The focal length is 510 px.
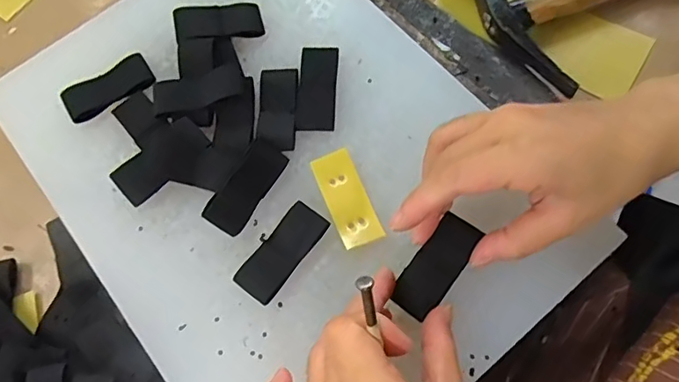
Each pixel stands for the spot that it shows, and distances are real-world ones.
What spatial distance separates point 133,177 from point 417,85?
0.19 metres

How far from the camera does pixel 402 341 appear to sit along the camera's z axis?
0.24m

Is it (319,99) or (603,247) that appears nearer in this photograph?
(603,247)

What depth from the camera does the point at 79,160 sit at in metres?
0.34

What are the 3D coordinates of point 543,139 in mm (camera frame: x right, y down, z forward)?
(96, -24, 242)

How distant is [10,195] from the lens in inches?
14.75

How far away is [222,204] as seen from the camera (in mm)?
308

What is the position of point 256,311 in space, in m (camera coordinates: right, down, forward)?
(-0.048, 0.070, 0.296)

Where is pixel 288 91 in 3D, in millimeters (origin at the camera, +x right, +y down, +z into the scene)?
(-34, -66, 341)

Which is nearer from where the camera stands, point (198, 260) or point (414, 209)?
point (414, 209)

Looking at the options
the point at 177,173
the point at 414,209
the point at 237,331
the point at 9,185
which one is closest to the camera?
the point at 414,209

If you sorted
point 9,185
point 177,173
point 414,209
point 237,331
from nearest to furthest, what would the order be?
point 414,209 → point 237,331 → point 177,173 → point 9,185

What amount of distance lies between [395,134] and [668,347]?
0.19 metres

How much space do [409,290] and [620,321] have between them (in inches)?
6.40

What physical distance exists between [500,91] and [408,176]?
0.10 meters

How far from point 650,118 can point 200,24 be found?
282mm

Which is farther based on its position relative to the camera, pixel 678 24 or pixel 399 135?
pixel 678 24

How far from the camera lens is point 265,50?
14.22 inches

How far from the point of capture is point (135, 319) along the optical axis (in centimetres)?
30.0

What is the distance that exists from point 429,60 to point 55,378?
306 millimetres

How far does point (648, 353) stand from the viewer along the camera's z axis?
0.917ft

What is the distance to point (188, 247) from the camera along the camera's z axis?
312 millimetres

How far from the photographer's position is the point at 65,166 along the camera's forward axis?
0.34 metres
